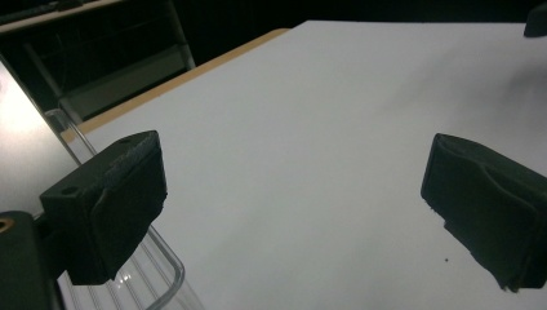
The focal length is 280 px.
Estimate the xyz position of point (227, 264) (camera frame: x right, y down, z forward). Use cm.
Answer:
(-3.1, 7.3, 18.8)

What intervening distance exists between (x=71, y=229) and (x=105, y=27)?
2.020m

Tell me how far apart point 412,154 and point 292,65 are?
0.888ft

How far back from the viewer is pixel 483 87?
31.1 cm

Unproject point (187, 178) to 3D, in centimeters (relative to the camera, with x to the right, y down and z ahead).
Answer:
(-8.1, 2.3, 26.7)

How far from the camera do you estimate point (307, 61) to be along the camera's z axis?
45.6 cm

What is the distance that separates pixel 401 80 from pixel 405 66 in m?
0.043

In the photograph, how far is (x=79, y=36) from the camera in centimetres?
156.8

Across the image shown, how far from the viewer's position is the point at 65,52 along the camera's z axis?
1.507 meters

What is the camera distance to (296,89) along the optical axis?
38.1cm

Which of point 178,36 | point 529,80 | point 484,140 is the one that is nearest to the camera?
point 484,140

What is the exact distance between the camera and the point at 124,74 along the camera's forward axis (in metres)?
1.609

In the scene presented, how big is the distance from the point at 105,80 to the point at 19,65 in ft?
1.194

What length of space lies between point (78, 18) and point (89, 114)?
735 mm

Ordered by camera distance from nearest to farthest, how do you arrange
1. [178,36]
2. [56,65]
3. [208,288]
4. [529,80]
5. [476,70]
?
[208,288] → [529,80] → [476,70] → [56,65] → [178,36]

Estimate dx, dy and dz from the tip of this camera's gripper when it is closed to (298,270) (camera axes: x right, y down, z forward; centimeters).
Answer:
(0.6, 7.1, 6.5)

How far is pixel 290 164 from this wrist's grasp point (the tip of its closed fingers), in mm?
148

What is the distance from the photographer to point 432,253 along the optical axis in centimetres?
17.1

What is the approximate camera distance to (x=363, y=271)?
0.169m

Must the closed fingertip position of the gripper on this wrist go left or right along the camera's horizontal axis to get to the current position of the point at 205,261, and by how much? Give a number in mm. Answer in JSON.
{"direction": "left", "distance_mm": 56}

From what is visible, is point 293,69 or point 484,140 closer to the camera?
point 484,140

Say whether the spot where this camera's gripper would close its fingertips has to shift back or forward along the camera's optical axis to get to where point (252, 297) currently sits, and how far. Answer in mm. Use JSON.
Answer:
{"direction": "forward", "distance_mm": 56}

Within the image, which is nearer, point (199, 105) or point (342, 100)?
point (342, 100)

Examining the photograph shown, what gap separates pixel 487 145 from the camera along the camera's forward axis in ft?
0.781

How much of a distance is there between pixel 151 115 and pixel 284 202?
26.2cm

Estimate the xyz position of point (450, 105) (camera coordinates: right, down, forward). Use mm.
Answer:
(188, -53, 294)

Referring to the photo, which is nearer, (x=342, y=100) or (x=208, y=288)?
(x=208, y=288)
